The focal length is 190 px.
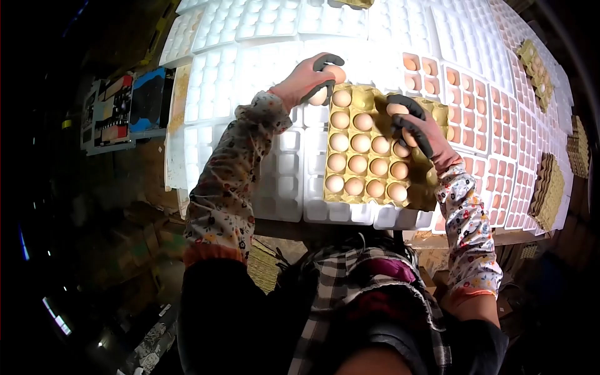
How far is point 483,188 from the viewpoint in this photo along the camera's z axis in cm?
42.3

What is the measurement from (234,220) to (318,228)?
1.442ft

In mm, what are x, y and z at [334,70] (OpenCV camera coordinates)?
(38, -224, 306)

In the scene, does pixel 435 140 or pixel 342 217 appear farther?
pixel 342 217

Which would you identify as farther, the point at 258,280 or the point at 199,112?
the point at 258,280

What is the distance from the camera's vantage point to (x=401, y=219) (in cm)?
47.3

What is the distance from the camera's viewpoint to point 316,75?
10.44 inches

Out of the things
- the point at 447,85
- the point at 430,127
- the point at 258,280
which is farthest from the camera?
the point at 258,280

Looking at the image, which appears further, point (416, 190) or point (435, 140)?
point (416, 190)

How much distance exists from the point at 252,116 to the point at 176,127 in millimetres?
510

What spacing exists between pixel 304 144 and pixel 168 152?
53.7cm

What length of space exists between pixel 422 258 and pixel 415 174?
4.632ft

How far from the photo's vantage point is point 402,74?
0.38 m

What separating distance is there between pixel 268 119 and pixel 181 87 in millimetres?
548

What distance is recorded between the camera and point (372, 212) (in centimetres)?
48.3

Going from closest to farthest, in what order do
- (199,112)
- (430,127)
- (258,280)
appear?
(430,127) < (199,112) < (258,280)

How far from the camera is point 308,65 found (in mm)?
270

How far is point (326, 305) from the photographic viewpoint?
0.641 feet

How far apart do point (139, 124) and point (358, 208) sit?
104.3 cm

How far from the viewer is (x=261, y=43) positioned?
39.3cm

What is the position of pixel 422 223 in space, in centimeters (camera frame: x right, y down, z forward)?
(32.6, 9.9, 50.5)

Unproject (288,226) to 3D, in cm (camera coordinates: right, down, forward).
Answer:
(-9.2, 13.2, 68.7)

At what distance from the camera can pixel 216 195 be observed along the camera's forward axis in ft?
0.74
